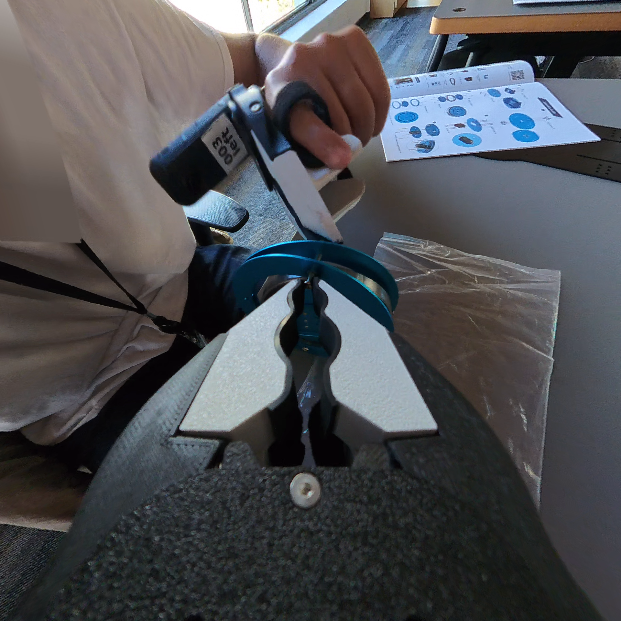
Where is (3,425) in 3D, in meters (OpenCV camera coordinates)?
(-0.362, 0.136, 0.307)

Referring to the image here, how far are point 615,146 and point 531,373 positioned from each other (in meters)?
0.383

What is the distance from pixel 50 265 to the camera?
260 millimetres

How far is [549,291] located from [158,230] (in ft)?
1.549

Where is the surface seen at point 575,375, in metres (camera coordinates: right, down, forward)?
(0.210, 0.052, 0.206)

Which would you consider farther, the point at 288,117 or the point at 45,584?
the point at 288,117

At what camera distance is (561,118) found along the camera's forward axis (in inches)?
15.63

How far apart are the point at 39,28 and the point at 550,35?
1097mm

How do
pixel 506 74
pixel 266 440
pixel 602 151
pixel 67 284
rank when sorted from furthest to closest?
pixel 506 74 > pixel 602 151 > pixel 67 284 > pixel 266 440

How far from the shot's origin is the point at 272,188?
0.753 feet

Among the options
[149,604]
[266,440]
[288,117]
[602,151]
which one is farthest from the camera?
[602,151]

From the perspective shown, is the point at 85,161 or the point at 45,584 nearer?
the point at 45,584

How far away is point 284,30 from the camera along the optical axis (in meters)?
2.371

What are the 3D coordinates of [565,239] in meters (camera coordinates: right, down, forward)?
(0.273, -0.076, 0.279)

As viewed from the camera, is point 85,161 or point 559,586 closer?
point 559,586

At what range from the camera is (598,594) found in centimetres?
14.5

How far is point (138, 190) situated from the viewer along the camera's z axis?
12.89 inches

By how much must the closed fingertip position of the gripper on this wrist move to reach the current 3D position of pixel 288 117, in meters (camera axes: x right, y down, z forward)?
(-0.013, -0.104, 0.010)

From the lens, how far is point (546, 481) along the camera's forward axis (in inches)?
6.83

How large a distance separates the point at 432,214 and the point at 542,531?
1.097 ft

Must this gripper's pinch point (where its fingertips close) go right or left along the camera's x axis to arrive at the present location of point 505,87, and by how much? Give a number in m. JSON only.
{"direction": "right", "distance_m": 0.348}

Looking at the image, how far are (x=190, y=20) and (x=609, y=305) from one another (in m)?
0.530

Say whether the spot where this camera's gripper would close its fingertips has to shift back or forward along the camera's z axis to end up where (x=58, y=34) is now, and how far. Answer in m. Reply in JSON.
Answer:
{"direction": "forward", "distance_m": 0.074}

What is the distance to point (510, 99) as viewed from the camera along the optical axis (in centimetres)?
44.2

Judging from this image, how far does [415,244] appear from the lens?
0.976ft

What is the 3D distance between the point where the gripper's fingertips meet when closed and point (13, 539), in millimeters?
1364

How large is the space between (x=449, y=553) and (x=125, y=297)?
1.379ft
